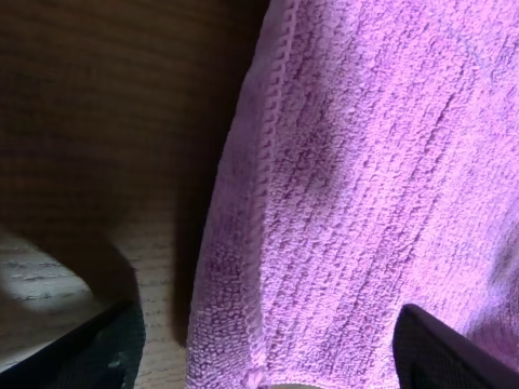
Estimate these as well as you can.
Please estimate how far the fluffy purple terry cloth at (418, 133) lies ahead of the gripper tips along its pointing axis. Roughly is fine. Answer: About 8 cm.
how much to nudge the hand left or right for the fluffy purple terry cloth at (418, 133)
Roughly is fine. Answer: 7 cm right.
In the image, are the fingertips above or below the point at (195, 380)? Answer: Above.
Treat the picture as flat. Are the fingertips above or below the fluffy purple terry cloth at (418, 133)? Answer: Below.
